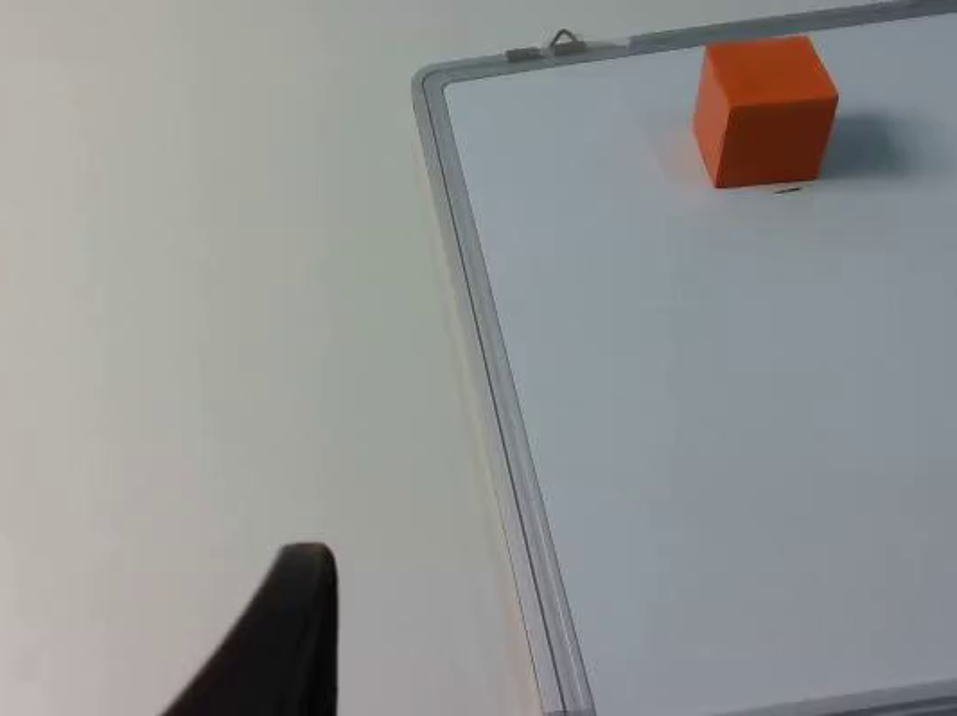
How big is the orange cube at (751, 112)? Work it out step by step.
Real size ≈ 6.9 cm
Endpoints: (693, 118), (836, 105)
Apparent size = √((836 − 693)² + (118 − 105)²) = 144 px
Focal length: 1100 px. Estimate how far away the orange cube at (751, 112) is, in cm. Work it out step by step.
Depth = focal length × real size ÷ apparent size = 1100 × 6.9 ÷ 144 = 52.7 cm
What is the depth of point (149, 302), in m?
0.524
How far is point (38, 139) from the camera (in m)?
0.614
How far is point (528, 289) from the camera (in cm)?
50.6
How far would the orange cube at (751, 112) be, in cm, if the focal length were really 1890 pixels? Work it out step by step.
Depth = focal length × real size ÷ apparent size = 1890 × 6.9 ÷ 144 = 90.6 cm
